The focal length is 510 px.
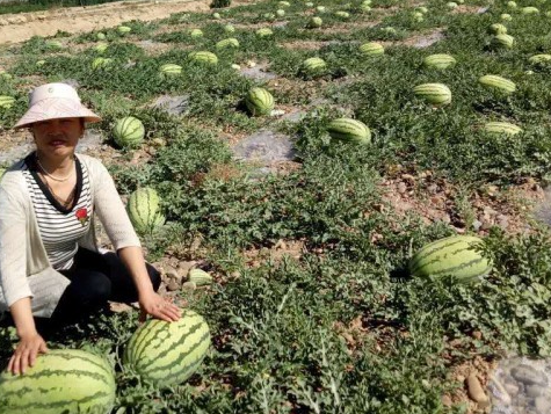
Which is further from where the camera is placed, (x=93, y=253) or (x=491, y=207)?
(x=491, y=207)

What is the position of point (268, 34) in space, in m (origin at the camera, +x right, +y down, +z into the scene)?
(-0.20, -4.57, 13.22)

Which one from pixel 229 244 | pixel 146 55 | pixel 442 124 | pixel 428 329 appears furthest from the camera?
pixel 146 55

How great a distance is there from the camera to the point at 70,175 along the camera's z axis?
2.89 m

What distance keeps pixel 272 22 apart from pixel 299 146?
12.3 meters

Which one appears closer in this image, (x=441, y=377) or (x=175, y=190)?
(x=441, y=377)

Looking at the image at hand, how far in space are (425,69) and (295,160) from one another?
4107 millimetres

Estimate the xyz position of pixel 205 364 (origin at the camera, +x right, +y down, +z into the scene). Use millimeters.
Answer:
(-419, 931, 3048)

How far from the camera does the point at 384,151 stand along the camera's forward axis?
564cm

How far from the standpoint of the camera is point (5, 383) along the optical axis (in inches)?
99.3

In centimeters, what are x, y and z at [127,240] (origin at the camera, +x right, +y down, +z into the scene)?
(-91, 20, 304)

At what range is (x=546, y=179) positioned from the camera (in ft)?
16.3

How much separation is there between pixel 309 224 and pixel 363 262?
0.74 metres

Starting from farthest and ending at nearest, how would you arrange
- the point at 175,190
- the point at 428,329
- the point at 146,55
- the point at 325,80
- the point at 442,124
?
the point at 146,55 → the point at 325,80 → the point at 442,124 → the point at 175,190 → the point at 428,329

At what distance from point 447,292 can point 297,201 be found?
161 cm

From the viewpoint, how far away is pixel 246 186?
502 cm

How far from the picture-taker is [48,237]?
116 inches

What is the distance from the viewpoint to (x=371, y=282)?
3.63m

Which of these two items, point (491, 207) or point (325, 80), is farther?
point (325, 80)

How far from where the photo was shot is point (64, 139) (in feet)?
8.82

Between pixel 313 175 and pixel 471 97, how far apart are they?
3.29 m

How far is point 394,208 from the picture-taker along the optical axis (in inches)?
187

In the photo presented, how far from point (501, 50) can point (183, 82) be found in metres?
5.98
